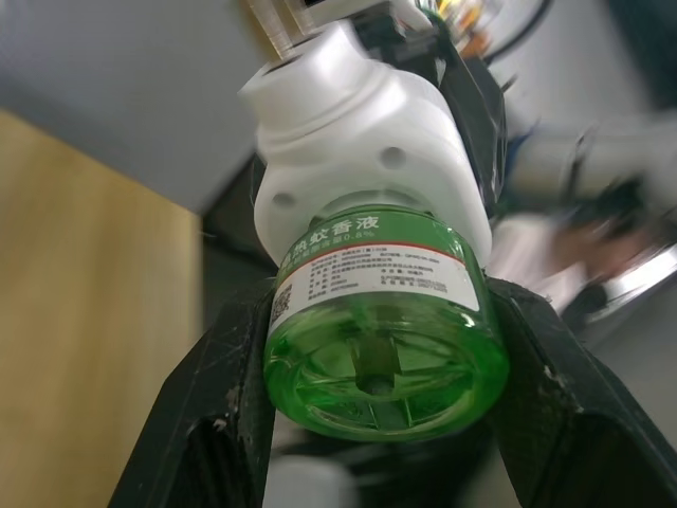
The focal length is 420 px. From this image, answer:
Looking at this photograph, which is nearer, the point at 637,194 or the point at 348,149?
the point at 348,149

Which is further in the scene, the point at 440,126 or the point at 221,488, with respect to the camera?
the point at 440,126

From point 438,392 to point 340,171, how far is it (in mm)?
47

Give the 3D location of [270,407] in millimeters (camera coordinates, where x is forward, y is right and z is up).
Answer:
(75, -12, -28)

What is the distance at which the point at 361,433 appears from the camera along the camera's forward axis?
0.081 meters

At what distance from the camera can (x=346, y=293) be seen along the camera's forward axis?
0.064 meters

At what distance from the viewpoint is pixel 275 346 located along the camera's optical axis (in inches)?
2.61

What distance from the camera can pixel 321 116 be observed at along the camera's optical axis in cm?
8.7

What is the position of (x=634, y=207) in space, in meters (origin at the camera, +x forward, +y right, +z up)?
(0.246, 0.177, 0.026)

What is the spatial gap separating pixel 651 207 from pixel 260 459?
267mm

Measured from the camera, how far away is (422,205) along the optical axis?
0.088 meters

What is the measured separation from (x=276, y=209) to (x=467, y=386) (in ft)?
0.171

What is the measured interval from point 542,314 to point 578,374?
0.013 metres

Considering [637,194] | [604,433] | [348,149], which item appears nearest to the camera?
[604,433]

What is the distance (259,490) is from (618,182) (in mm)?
269

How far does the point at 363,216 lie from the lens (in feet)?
0.247

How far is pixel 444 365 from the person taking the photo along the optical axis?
2.62 inches

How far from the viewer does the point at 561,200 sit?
27.2 cm

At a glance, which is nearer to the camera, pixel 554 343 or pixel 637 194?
pixel 554 343

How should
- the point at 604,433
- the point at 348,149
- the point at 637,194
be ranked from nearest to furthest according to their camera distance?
the point at 604,433
the point at 348,149
the point at 637,194

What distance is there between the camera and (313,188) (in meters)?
0.091

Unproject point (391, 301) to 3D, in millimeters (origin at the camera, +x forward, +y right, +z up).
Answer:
(62, 8, -7)
